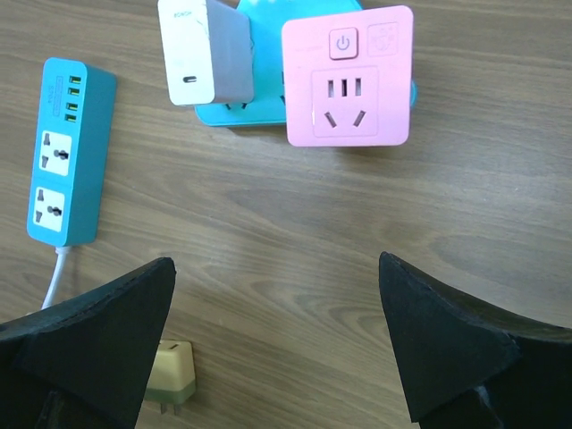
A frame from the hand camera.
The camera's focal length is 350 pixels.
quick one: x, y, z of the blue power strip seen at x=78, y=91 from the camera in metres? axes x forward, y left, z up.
(0.289, 0.173, 0.104)
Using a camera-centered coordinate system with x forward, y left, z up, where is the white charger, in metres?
(0.180, 0.042, 0.093)
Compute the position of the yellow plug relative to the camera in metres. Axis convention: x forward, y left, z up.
(0.286, 0.094, -0.137)
